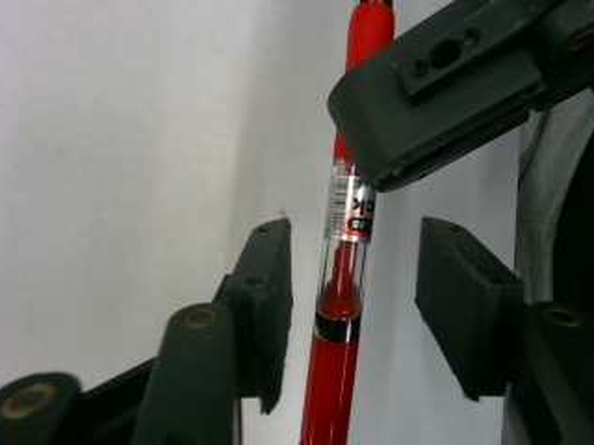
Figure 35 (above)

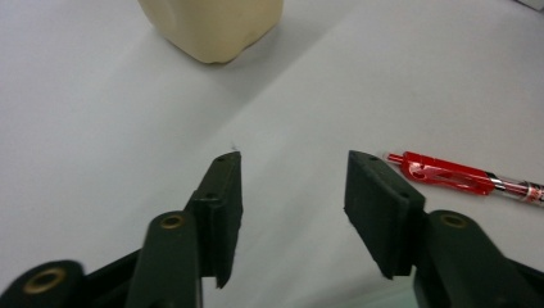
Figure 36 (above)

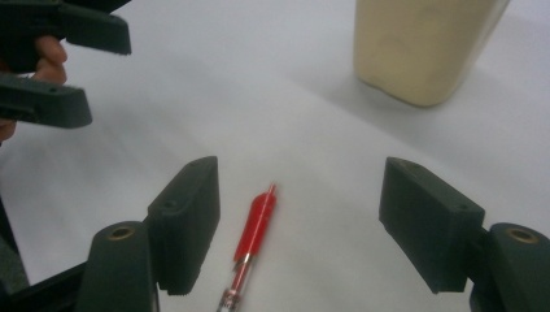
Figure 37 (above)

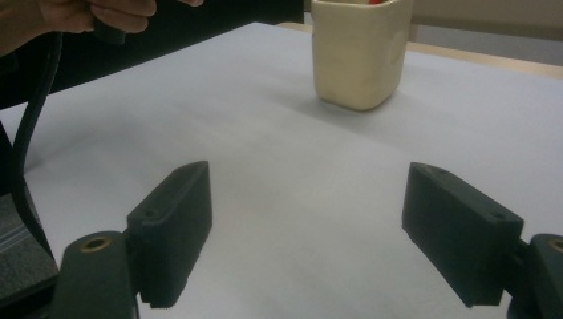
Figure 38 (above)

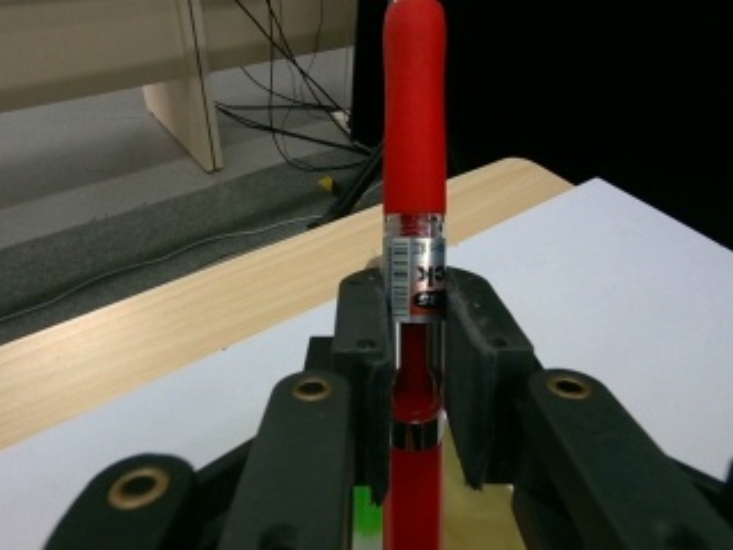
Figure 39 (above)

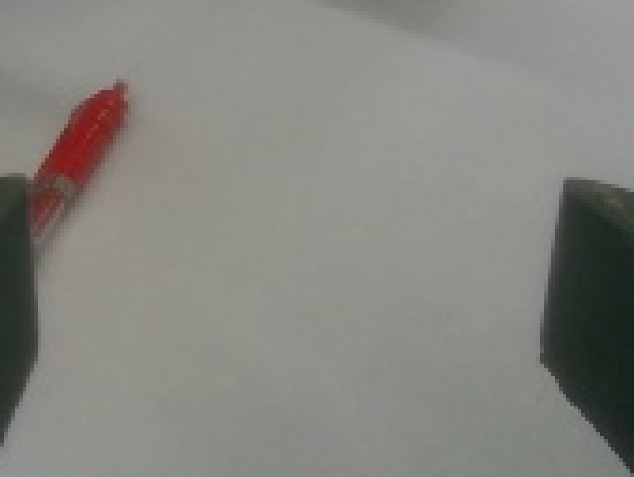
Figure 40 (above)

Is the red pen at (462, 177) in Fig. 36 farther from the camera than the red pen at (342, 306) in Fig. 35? Yes
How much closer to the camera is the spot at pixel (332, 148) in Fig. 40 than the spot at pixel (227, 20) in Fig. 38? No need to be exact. 19 inches
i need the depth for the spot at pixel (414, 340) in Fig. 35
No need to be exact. Around 6 inches
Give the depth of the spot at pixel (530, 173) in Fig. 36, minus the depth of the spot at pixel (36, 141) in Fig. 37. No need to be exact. -4 inches
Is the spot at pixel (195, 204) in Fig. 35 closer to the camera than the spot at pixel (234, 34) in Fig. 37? Yes
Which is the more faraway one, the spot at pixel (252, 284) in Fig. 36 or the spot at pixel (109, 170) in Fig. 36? The spot at pixel (109, 170) in Fig. 36
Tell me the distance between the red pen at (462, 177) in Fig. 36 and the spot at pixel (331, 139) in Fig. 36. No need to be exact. Around 3 inches
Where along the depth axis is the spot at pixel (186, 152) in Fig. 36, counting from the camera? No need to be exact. Around 7 inches
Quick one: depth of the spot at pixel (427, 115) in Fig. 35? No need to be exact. Around 3 inches
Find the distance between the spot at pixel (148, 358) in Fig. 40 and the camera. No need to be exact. Around 8 inches
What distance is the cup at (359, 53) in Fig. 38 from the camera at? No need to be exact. Around 11 inches
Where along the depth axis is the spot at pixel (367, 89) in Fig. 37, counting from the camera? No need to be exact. Around 10 inches
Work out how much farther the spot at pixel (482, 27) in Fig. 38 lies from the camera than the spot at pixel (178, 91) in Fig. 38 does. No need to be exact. Around 39 inches
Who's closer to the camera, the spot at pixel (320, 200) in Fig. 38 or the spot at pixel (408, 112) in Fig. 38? The spot at pixel (320, 200) in Fig. 38
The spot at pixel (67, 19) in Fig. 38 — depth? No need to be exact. Around 10 inches
